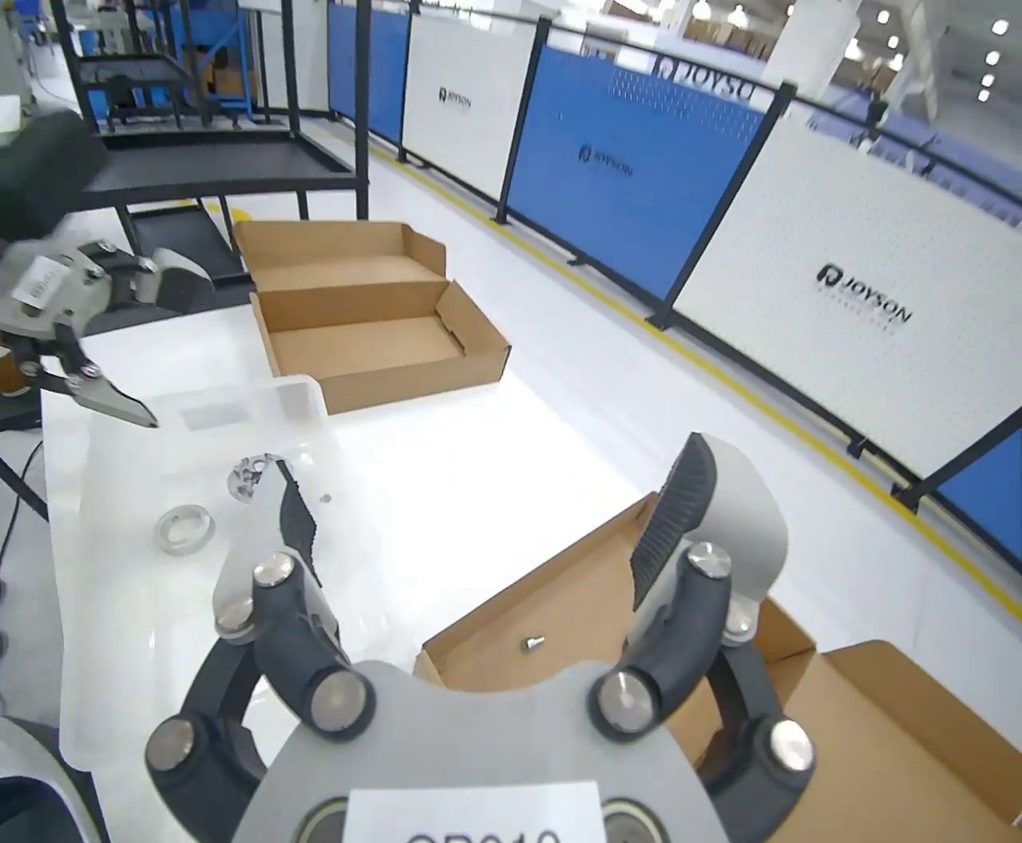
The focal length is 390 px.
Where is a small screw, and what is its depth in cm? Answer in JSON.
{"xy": [533, 641], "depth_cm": 34.1}
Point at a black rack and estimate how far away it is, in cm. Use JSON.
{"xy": [200, 160], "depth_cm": 63.1}
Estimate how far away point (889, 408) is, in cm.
133.4
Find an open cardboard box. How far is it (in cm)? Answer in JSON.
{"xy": [377, 320], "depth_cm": 66.0}
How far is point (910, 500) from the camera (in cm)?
132.2
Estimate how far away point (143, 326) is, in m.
0.519
